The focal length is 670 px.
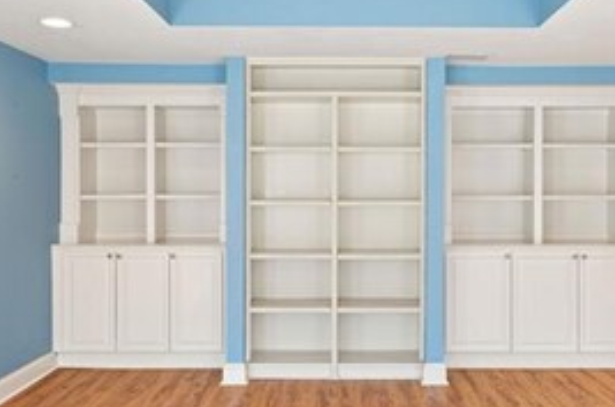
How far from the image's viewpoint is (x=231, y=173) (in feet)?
15.7

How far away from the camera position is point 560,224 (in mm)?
5170

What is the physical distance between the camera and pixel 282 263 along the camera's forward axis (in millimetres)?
5202

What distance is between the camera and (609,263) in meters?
4.81

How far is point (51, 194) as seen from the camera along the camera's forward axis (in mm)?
5137

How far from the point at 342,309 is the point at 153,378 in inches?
56.7

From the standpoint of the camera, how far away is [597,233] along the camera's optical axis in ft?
16.8

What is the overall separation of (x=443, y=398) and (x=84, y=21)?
3.14m

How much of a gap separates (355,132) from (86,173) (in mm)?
2145

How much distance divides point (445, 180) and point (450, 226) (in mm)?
471

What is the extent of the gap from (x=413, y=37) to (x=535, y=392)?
2447 mm

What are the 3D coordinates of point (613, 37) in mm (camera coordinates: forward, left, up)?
(3929, -1869, 1005)

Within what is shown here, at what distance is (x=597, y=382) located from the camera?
4466mm

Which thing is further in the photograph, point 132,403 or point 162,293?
point 162,293

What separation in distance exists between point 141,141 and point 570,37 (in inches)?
128

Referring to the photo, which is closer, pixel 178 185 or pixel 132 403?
pixel 132 403

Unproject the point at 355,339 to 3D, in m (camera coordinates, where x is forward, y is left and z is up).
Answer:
(5.09, -0.39, -1.05)

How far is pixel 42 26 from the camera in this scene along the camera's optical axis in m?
3.97

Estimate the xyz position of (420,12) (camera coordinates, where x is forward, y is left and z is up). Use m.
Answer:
(3.84, -0.67, 1.10)

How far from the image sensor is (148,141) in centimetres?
522
